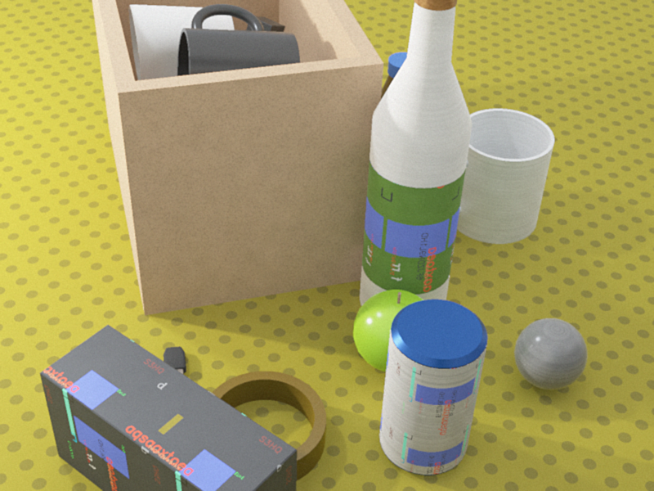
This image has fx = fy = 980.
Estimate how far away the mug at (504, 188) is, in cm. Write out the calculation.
Physical size ≈ 12.8 cm
Edge pixels: (498, 243), (514, 110)
Size in the image = √((514 − 498)² + (243 − 110)²) = 134 px
Depth = focal length × physical size / size in the image = 980 × 12.8 / 134 = 93.6 cm
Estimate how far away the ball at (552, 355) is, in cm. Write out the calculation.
Physical size ≈ 5.5 cm
Edge pixels: (525, 328), (576, 379)
Size in the image = √((576 − 525)² + (379 − 328)²) = 72 px
Depth = focal length × physical size / size in the image = 980 × 5.5 / 72 = 74.9 cm
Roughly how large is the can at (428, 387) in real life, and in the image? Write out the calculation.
Physical size ≈ 13.2 cm
Edge pixels: (413, 472), (445, 300)
Size in the image = √((445 − 413)² + (472 − 300)²) = 175 px
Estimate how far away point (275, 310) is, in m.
0.848
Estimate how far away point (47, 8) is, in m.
1.269
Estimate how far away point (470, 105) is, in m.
1.119
